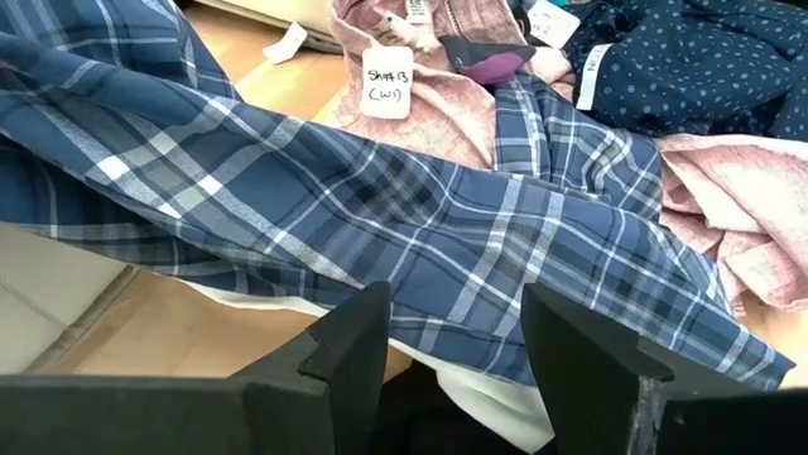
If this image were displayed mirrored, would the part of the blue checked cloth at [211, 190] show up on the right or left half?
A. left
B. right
B
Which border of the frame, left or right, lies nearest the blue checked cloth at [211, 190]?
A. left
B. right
A
